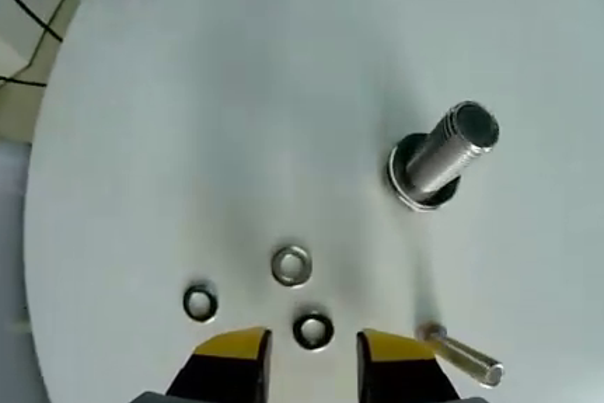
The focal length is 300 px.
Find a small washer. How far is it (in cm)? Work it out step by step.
Pixel: (292, 260)
Edges: (291, 245), (291, 287)
Apparent size = 287 - 245 = 42 px
Physical size ≈ 2.0 cm
Distance from the camera = focal length · physical size / apparent size = 300 · 2.0 / 42 = 14.3 cm
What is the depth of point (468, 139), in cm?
7.7
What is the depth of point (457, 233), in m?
0.137
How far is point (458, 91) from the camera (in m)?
0.154
